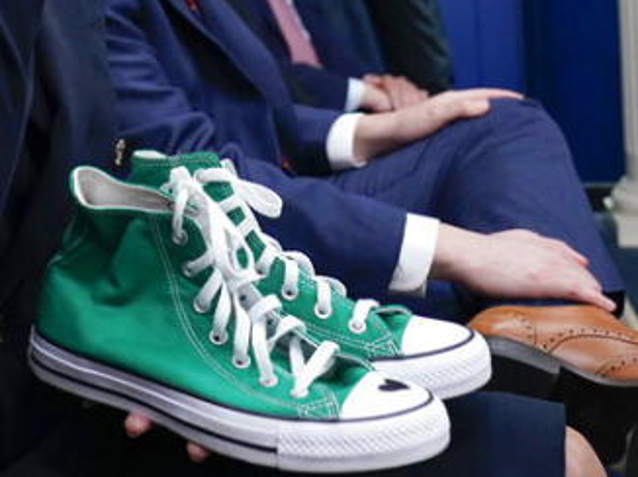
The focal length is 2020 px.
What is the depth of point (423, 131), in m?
2.237
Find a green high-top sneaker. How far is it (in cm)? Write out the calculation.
Position in the image: (210, 341)
Opposite edges: (61, 247), (413, 462)
Apparent size = √((413 - 61)² + (462 - 247)²) = 412 px
Real size ≈ 26.9 cm
Distance from the camera = focal length · real size / apparent size = 2020 · 26.9 / 412 = 131.9 cm
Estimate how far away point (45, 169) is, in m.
1.425
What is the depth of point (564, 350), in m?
1.580
